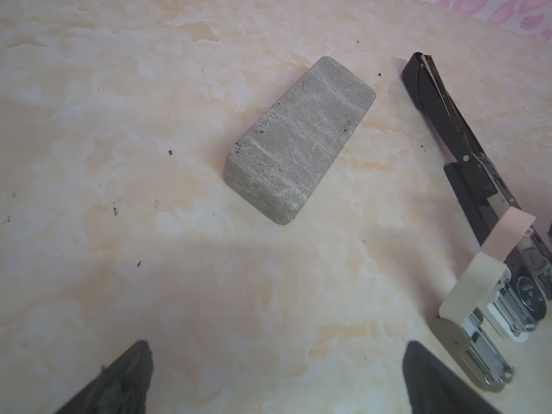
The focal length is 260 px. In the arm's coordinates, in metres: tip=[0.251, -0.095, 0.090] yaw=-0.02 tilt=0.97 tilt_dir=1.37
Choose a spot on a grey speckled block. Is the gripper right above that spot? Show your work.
Grey speckled block: pixel (280, 159)
Where the gripper would land: (237, 356)
Error right in the image ~ 0.019 m
Error up in the image ~ 0.118 m
Image right, in the arm's axes = (cos(yaw), sin(yaw)) = (cos(-0.02), sin(-0.02)) = (1.000, -0.020)
Image up, in the arm's axes = (-sin(yaw), cos(yaw)) = (0.020, 1.000)
Move = error right * image right + error up * image up = 0.019 * (1.000, -0.020) + 0.118 * (0.020, 1.000) = (0.021, 0.118) m
New position = tip + move = (0.251, -0.095) + (0.021, 0.118) = (0.272, 0.023) m
Length of the move = sqrt(0.021**2 + 0.118**2) = 0.120 m
Lined up (within 0.02 m)? 0.120 >= 0.02, so no
